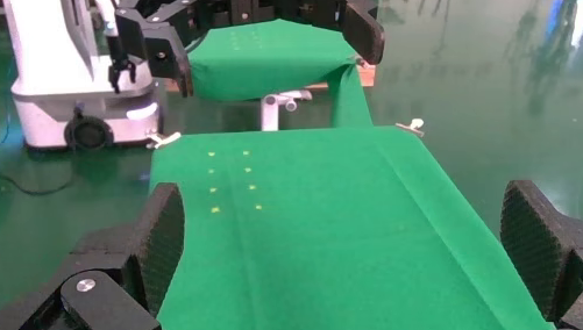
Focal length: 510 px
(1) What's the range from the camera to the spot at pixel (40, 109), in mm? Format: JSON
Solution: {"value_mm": 1822}
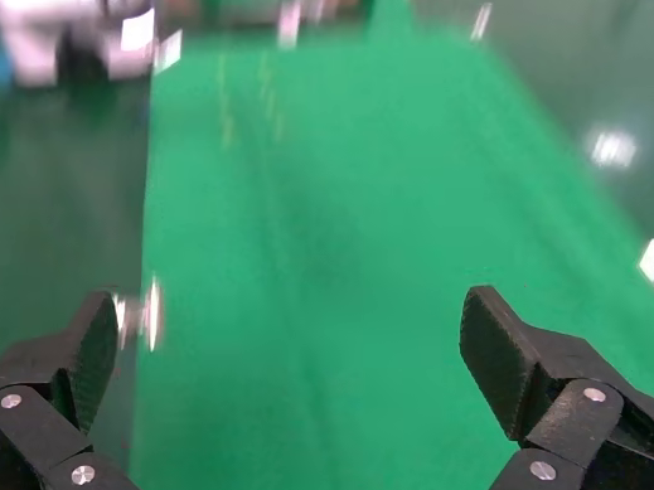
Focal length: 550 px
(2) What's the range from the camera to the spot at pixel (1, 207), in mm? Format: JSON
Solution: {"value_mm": 1357}
